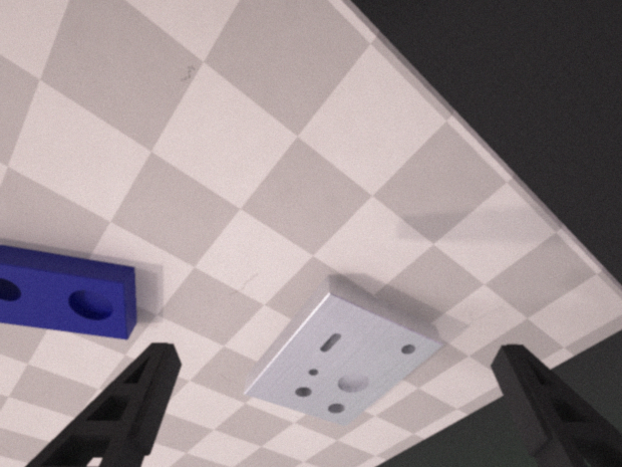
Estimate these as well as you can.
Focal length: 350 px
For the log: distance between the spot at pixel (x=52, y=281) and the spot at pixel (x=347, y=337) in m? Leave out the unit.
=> 0.14
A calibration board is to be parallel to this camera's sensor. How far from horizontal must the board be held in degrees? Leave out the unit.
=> 32
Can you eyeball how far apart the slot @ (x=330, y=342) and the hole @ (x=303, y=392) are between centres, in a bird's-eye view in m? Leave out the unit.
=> 0.04
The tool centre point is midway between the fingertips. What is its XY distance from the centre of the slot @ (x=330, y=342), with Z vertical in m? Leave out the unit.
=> 0.05
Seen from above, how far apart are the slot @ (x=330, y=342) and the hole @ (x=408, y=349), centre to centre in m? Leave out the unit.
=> 0.04
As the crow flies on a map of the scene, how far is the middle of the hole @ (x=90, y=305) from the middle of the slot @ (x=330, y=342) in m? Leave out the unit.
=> 0.12
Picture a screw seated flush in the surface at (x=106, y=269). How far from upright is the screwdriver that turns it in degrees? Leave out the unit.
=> 90
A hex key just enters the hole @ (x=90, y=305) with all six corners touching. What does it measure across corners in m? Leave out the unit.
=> 0.02
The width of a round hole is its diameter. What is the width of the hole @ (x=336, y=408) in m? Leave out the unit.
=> 0.01
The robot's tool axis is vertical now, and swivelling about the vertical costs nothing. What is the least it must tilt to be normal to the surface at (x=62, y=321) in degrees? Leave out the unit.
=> 0
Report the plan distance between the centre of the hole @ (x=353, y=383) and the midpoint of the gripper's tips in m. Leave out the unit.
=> 0.09
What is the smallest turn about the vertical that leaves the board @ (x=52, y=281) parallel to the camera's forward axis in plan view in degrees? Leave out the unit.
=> 75
